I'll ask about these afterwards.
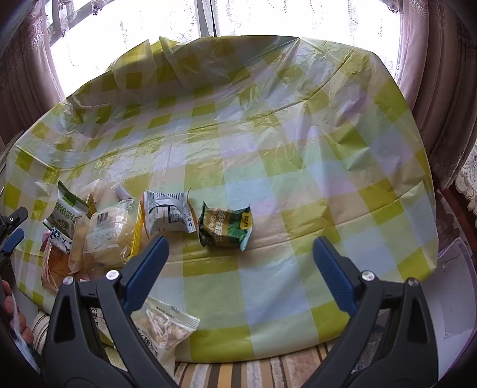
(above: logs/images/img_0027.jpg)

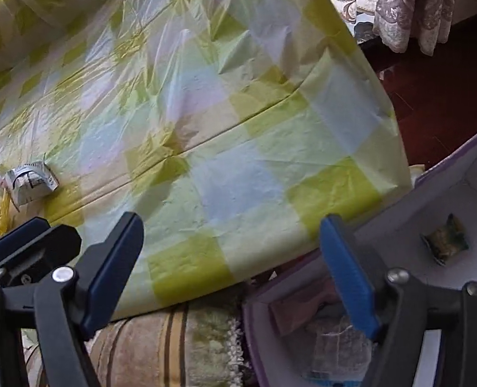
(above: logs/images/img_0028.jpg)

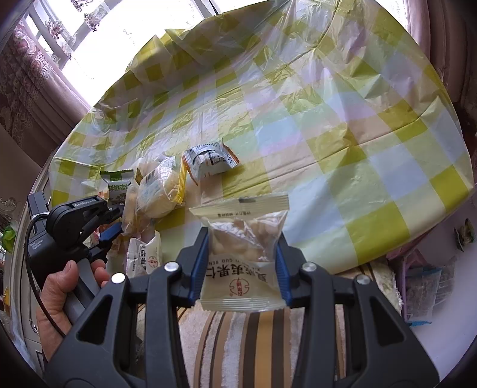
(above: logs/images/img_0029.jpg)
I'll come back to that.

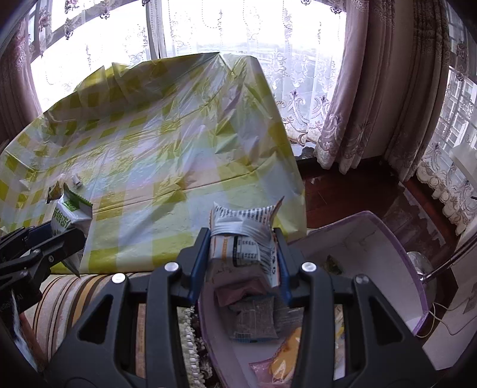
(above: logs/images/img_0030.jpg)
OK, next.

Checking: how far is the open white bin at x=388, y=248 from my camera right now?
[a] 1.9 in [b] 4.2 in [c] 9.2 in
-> c
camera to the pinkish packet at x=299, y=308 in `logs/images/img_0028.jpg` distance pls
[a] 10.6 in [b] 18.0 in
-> a
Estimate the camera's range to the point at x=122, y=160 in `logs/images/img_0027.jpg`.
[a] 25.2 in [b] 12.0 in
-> b
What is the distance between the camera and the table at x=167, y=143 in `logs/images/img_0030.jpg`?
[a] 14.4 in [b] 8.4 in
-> a
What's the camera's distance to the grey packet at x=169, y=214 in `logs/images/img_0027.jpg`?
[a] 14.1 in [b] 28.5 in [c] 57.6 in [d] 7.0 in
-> d
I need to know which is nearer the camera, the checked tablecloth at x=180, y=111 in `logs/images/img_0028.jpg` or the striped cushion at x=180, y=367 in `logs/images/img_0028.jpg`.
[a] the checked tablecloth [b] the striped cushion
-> b
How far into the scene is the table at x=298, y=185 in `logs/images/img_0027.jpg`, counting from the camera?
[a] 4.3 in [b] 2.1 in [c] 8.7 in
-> c
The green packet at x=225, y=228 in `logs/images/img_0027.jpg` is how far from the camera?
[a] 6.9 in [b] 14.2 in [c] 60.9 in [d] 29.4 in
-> a
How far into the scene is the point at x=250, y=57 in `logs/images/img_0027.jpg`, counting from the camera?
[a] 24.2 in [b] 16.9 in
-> b
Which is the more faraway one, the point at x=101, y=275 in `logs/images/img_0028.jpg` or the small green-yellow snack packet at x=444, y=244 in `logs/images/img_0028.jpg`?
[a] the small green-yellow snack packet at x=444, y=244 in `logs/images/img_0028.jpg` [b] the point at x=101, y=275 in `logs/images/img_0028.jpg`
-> a
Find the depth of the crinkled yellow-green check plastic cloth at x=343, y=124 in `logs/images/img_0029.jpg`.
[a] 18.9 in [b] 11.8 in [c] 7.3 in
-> c
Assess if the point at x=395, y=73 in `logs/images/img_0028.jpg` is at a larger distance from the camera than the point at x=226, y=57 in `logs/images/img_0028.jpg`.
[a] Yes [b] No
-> a
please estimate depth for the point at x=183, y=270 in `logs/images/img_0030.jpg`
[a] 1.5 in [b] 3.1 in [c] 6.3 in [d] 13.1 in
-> b
